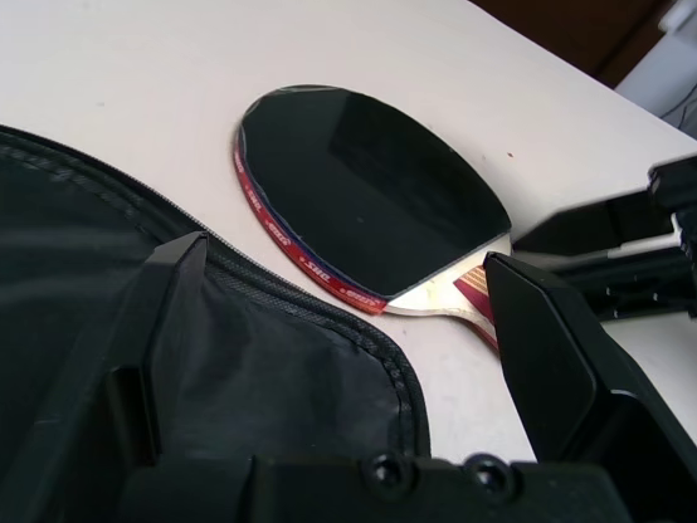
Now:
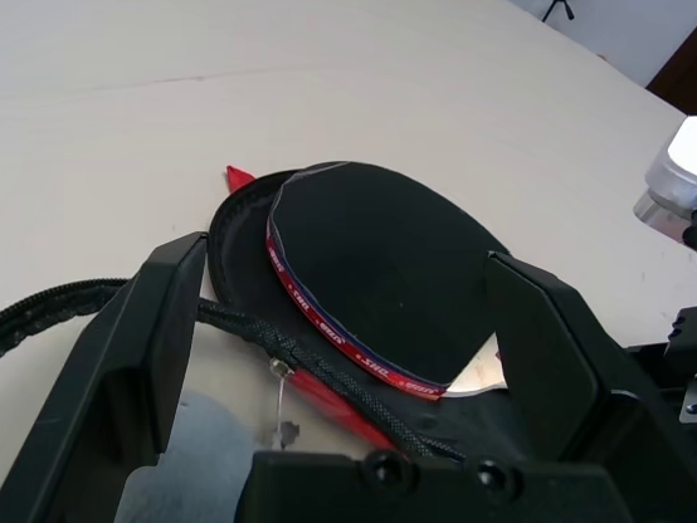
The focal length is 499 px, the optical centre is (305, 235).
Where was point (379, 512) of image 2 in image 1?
on the gripper
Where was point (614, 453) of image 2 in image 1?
on the gripper
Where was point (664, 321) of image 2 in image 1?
hidden
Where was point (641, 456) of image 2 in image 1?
on the gripper
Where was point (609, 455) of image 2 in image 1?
on the gripper
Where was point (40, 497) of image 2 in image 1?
on the gripper
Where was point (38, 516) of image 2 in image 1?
on the gripper
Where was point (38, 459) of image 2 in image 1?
on the gripper
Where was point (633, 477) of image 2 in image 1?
on the gripper
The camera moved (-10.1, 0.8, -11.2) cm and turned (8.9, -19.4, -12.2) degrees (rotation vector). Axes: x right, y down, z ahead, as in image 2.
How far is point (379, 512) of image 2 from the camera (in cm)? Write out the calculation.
In image 1: it moves with the camera, so can't triangulate
Depth by eye ≈ 5.6 cm
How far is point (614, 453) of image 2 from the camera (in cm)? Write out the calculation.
In image 1: it moves with the camera, so can't triangulate
Depth by eye ≈ 8.0 cm
